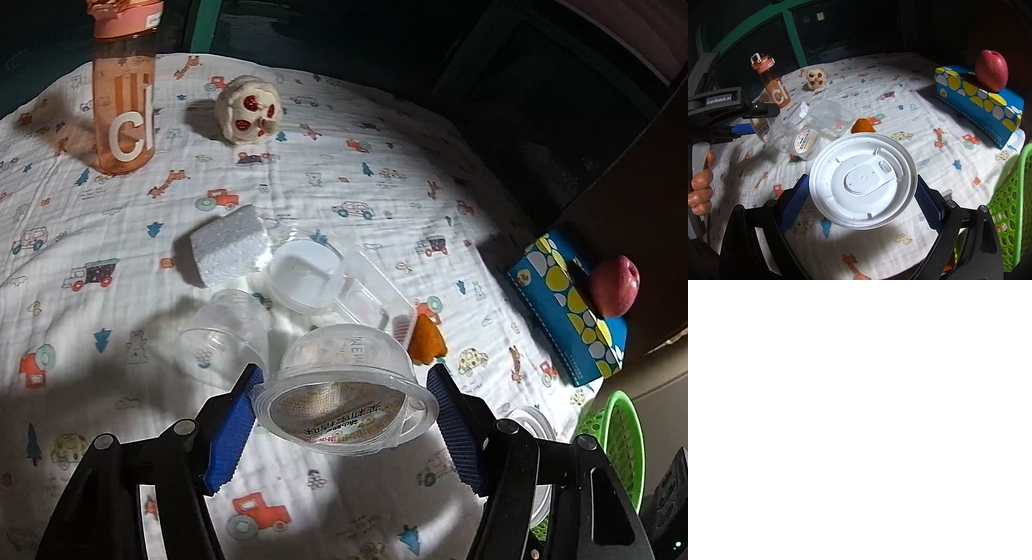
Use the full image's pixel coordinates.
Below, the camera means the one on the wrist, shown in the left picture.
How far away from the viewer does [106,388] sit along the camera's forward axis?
15.3 centimetres

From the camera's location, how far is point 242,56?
1.342ft

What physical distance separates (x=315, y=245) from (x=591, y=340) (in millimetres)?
374

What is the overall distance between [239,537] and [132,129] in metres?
0.362

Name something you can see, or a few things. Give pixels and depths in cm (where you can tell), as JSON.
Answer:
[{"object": "orange water bottle", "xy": [123, 88]}, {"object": "empty clear cup", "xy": [220, 331]}, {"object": "cartoon-print cloth", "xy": [345, 181], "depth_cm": 37.2}, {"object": "white foam block", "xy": [230, 248], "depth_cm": 21.7}, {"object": "printed label", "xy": [345, 389], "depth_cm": 10.1}]

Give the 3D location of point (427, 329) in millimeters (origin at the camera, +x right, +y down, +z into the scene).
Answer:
(76, 44, 262)

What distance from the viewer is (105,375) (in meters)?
0.157

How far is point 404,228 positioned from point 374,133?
23.4 centimetres

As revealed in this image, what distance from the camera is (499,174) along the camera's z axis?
2.109ft

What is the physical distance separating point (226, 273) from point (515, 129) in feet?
2.360

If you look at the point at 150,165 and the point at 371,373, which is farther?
the point at 150,165

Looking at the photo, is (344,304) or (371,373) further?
(344,304)

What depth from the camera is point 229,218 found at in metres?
0.230

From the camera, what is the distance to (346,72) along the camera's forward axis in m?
0.531

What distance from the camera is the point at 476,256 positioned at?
15.35 inches

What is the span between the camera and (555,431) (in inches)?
10.42

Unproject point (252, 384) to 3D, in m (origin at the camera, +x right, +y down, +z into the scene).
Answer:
(-0.034, 0.038, 0.102)

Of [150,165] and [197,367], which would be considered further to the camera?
[150,165]
